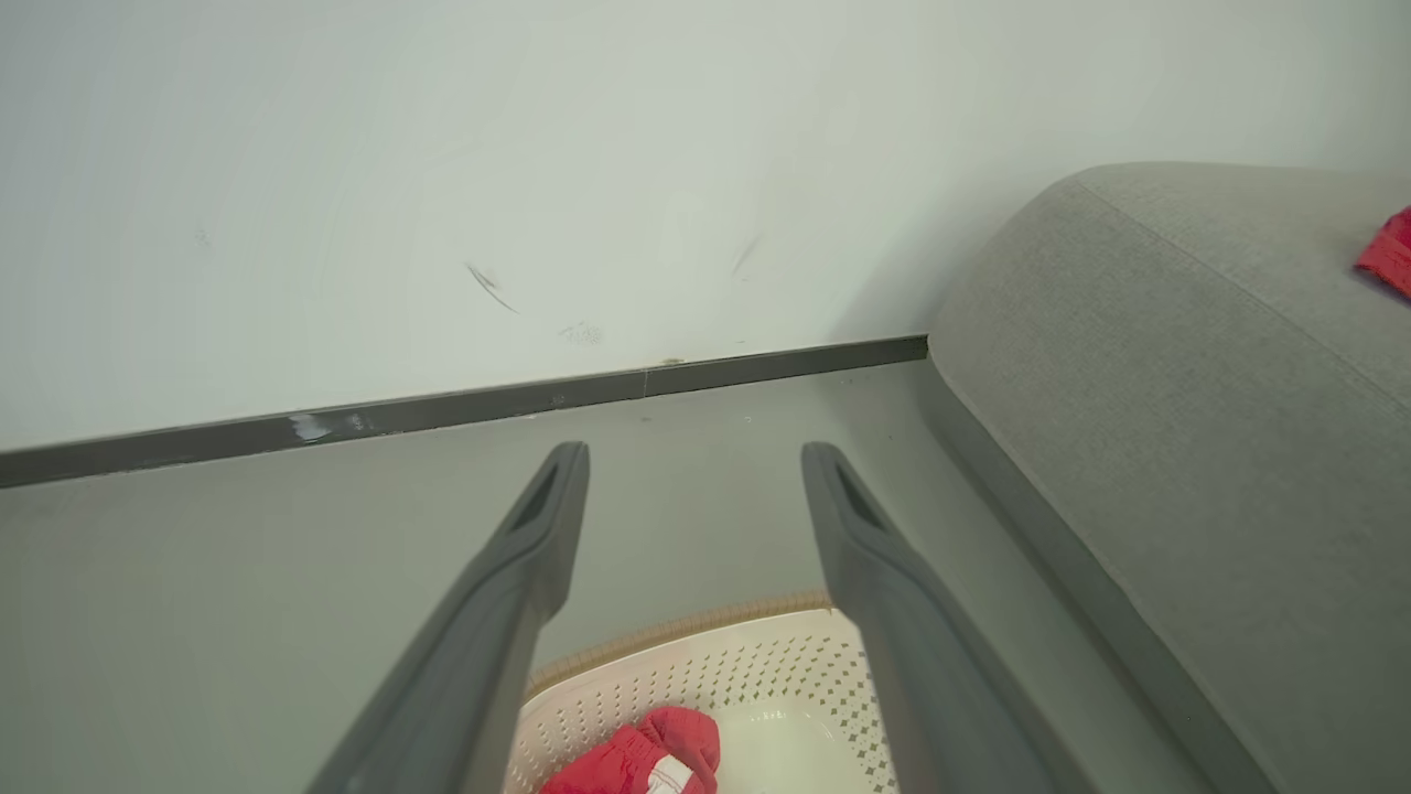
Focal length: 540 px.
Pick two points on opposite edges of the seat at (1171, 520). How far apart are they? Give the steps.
Real size: about 48.3 cm
Endpoints: (1171, 164), (1171, 735)
Size in the image = 735 - 164 = 571 px
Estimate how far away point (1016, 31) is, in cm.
46.3
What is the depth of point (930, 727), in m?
0.061
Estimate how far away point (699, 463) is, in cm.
59.6
